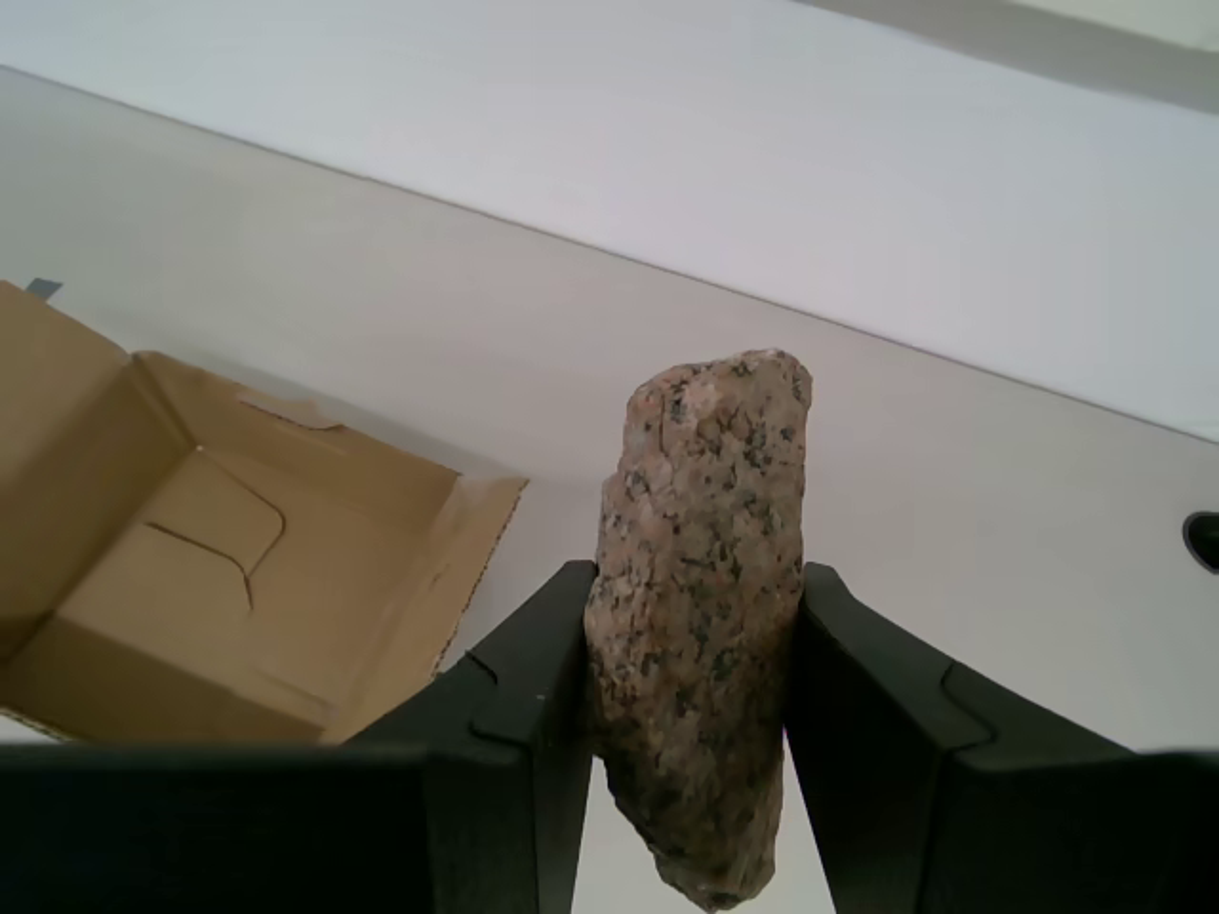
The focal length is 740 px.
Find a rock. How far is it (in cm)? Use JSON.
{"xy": [699, 551], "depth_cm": 8.1}
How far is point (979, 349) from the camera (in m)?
0.634
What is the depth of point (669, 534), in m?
0.080
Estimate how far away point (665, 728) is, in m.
0.080
